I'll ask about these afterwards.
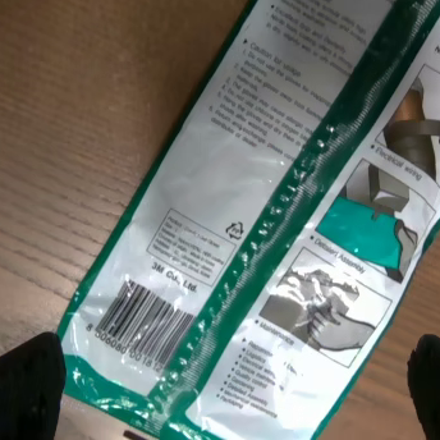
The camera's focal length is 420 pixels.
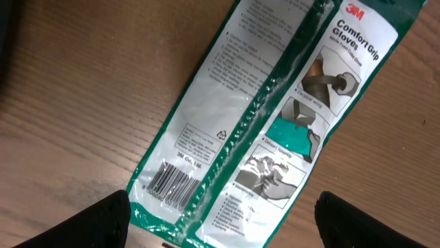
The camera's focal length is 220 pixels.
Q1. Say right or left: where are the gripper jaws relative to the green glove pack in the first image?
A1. left

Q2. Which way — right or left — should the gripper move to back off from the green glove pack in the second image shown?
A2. left

